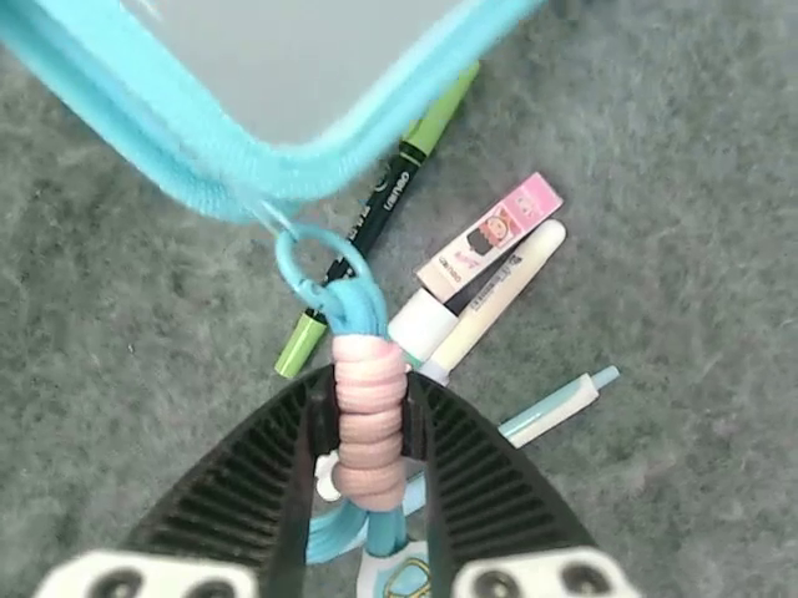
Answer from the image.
the pink ribbed charm at [369, 361] - width ... 1.4 cm
the pink ribbed charm at [369, 361] len ... 4.1 cm
the pink ribbed charm at [369, 361] distance from viewpoint ... 12.5 cm
